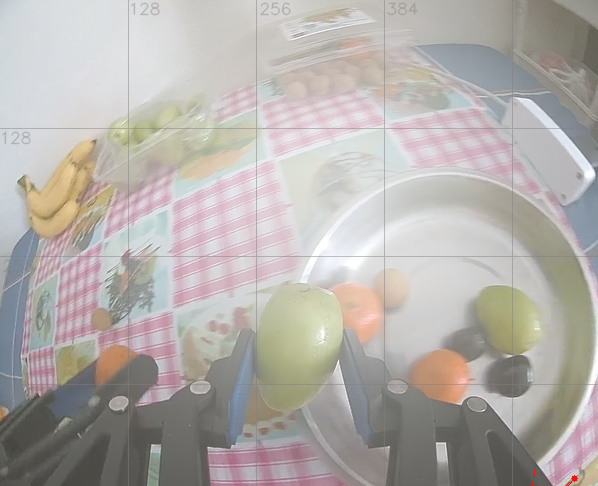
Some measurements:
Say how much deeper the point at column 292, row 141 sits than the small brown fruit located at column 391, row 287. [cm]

10.7 cm

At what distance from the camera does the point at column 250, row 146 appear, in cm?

28.2 cm

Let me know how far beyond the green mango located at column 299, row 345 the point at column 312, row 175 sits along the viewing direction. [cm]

15.1 cm

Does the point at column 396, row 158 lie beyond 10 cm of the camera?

yes

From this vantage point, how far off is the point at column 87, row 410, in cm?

7.4 cm

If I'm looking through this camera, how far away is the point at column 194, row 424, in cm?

5.7 cm

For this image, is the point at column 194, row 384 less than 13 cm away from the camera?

yes

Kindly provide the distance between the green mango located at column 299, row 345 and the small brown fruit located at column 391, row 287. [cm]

9.2 cm

